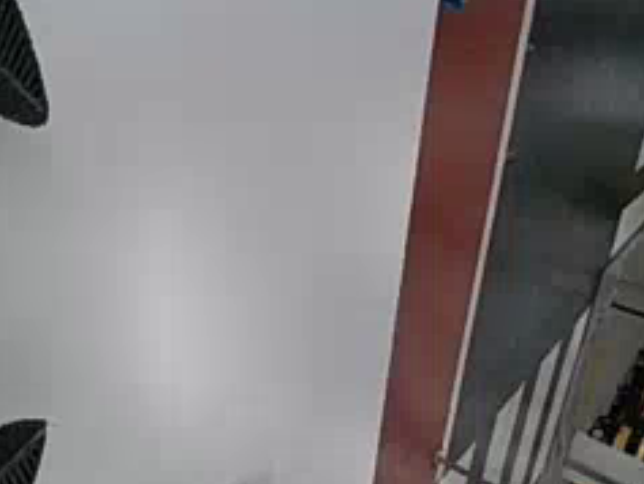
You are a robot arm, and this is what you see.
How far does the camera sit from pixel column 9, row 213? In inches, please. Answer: ~10.7 inches
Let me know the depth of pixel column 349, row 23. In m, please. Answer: ~0.417 metres
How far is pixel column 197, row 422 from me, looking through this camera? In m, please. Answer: ~0.414 metres
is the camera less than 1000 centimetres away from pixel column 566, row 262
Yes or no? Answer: yes
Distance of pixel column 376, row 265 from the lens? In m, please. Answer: ~0.539 metres
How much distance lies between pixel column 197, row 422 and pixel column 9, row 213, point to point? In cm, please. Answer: ~21.1 centimetres
